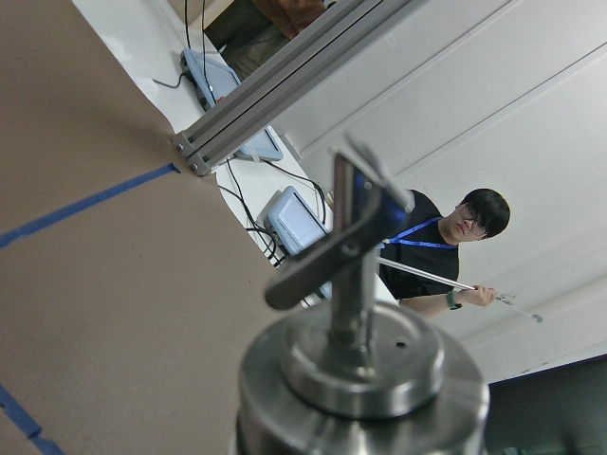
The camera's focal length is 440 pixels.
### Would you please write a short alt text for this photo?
A tilted close-up of a metal device above a brown surface with blue tape, with a person in a black shirt in the background.

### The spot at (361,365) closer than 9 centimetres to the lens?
no

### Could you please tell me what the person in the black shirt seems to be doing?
The person appears to be holding a long, thin pole beside the table.

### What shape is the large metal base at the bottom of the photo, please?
Round, like a stepped cylinder.

